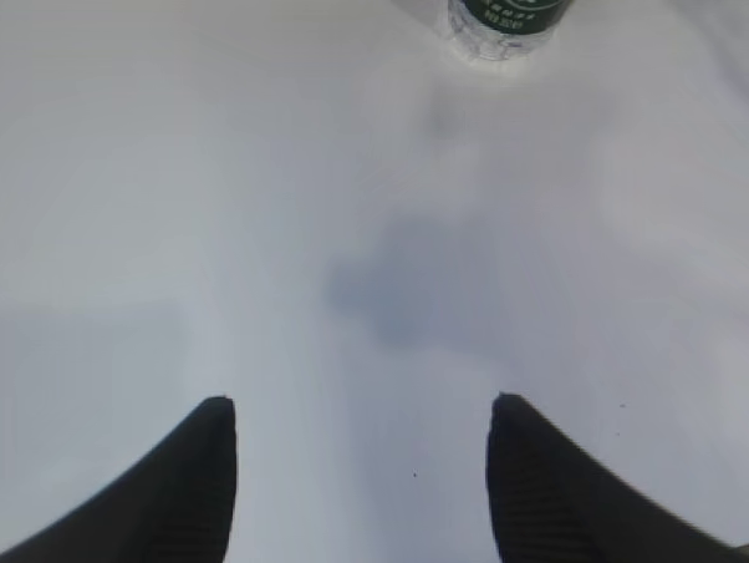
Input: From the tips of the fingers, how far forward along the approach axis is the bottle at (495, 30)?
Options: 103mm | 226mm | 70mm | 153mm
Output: 226mm
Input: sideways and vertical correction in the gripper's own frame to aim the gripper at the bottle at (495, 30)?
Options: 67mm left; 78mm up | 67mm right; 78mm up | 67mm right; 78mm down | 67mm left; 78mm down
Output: 67mm right; 78mm up
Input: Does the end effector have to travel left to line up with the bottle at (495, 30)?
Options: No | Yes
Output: No
